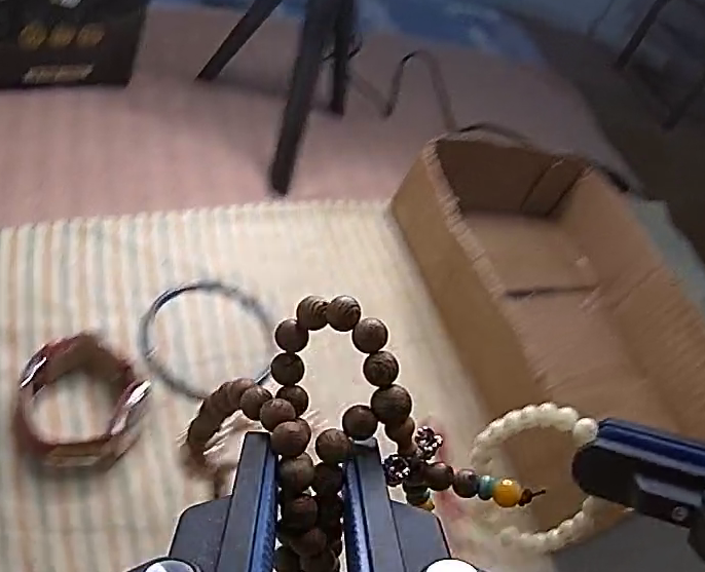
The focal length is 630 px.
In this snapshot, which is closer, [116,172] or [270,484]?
[270,484]

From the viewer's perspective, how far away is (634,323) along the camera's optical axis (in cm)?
43.3

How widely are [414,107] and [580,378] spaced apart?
0.285 meters

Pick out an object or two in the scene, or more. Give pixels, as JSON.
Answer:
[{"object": "bracelet", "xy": [516, 424]}, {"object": "long brown wooden bead strand", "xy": [333, 365]}]

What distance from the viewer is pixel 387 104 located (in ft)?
1.752

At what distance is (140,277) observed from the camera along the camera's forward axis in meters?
0.322

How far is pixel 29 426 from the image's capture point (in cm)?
23.5

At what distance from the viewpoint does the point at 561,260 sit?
18.35 inches

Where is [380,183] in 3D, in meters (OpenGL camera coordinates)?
(0.021, 0.075, -0.459)

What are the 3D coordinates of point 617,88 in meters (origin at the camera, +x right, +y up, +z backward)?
(0.840, 0.618, -1.808)

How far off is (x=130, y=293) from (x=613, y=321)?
1.107ft

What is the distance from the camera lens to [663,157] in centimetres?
161.5

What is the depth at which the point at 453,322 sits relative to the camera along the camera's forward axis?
364 millimetres

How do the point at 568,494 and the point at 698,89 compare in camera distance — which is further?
the point at 698,89

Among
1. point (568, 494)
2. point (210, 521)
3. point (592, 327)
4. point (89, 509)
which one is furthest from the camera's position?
point (592, 327)

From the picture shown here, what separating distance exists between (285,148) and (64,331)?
0.193 m

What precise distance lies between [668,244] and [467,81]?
26.0cm

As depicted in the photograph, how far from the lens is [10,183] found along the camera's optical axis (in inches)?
12.98
